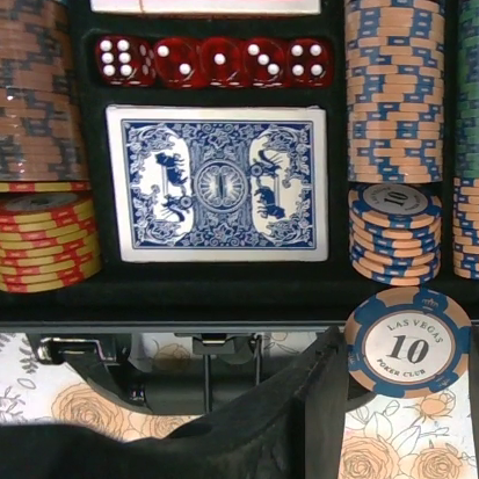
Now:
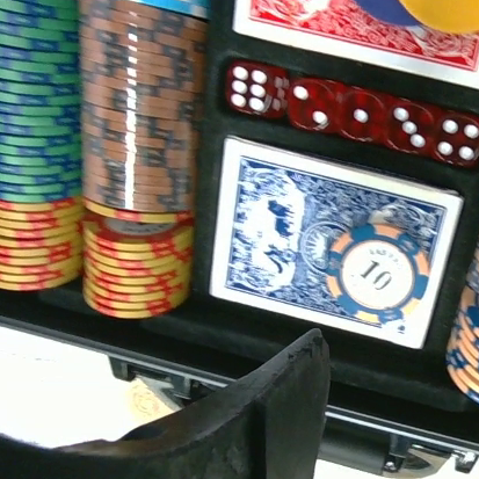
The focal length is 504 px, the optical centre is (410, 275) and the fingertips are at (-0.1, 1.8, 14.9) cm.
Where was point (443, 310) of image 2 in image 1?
[336, 215]
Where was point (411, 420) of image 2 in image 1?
[322, 316]
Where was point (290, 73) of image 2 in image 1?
[150, 39]
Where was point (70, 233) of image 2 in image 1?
out of view
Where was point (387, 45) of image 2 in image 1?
out of view
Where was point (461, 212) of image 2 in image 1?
[326, 122]
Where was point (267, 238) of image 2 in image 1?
[162, 190]
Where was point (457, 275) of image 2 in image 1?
[338, 179]
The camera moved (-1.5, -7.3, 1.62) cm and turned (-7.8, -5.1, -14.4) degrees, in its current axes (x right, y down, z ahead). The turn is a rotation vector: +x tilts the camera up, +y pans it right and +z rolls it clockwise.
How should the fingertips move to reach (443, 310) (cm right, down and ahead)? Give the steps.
In image 1: (336, 215)
Lens distortion: small
With the camera's turn undone = (336, 215) rotated by (7.8, 5.1, 14.4) degrees = (406, 134)
Shift in y = 134 - 310 = -176 px
Pixels from centre = 134 - 275 = -141 px
Depth = (focal length · move down - pixels from centre · move ahead) / shift = (504 · (-7.3) - (-141) · 1.62) / (-176) = (-3679.2 - (-228.42)) / (-176) = -3450.78 / (-176) = 19.6 cm
Right of the camera = (x - centre x) · depth / focal length = (443 - 410) · 19.6 / 504 = 1.3 cm
Down from the camera = (y - centre y) · depth / focal length = (310 - 275) · 19.6 / 504 = 1.4 cm
Offset = (right, down, depth) - fingertips = (1.3, 1.4, 19.6) - (-0.1, 1.8, 14.9) = (1.4, -0.4, 4.7) cm
Is that point where the fingertips would close? no
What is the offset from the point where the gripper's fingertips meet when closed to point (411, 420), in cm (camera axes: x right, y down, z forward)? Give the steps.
In image 1: (322, 316)
Lens distortion: small
With the camera's turn undone = (322, 316) rotated by (7.8, 5.1, 14.4) degrees = (368, 231)
Shift in y = 231 - 420 = -189 px
Pixels from centre = 231 - 275 = -44 px
Depth = (focal length · move down - pixels from centre · move ahead) / shift = (504 · (-7.3) - (-44) · 1.62) / (-189) = (-3679.2 - (-71.28)) / (-189) = -3607.92 / (-189) = 19.1 cm
Right of the camera = (x - centre x) · depth / focal length = (411 - 410) · 19.1 / 504 = 0.0 cm
Down from the camera = (y - centre y) · depth / focal length = (420 - 275) · 19.1 / 504 = 5.5 cm
Offset = (right, down, depth) - fingertips = (0.0, 5.5, 19.1) - (-0.1, 1.8, 14.9) = (0.1, 3.7, 4.2) cm
Is that point where the fingertips would close? no
